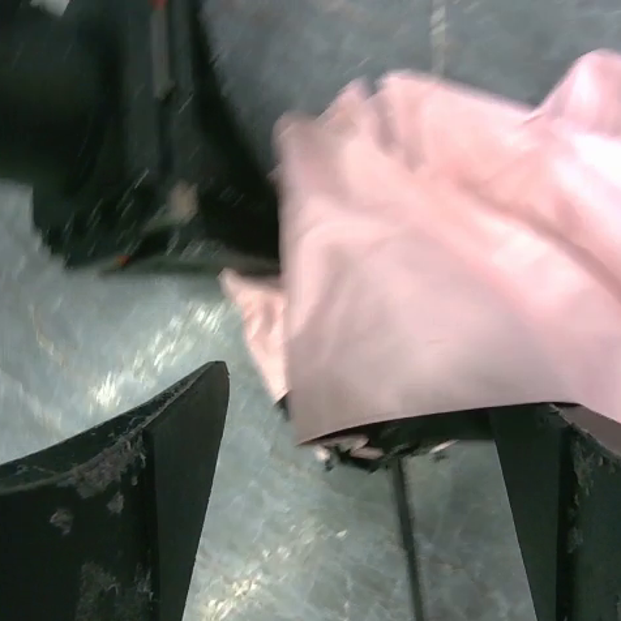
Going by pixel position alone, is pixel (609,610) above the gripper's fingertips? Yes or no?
No.
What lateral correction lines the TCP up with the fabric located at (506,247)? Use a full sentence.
The left/right gap between the gripper fingers and the fabric measures 57 millimetres right.
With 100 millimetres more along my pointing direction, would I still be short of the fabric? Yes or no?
no
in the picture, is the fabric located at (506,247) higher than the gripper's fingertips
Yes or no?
Yes.
